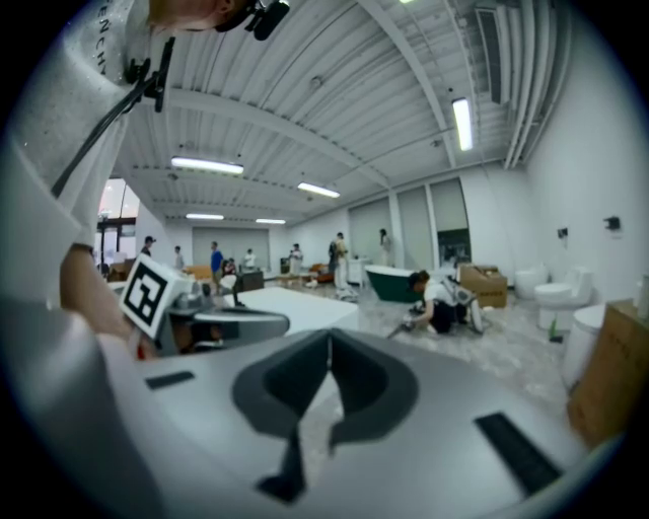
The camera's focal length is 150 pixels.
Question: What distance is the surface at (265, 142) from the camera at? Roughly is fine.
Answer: 210 centimeters

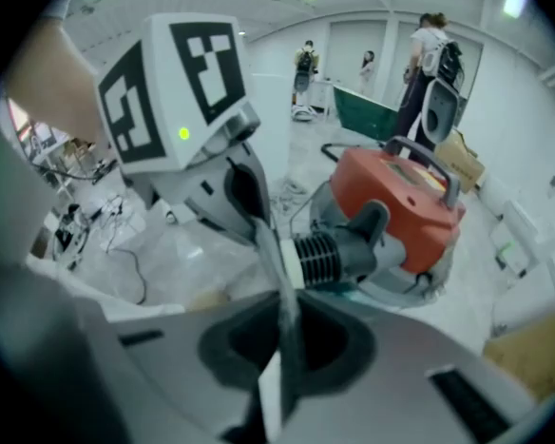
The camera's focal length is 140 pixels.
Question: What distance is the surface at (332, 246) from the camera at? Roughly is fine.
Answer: 13 centimeters

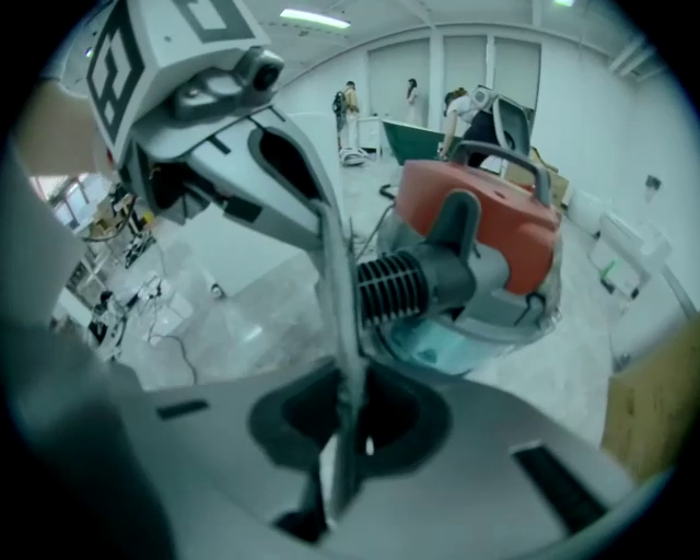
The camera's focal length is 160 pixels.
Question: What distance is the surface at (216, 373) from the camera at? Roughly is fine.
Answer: 39 centimeters

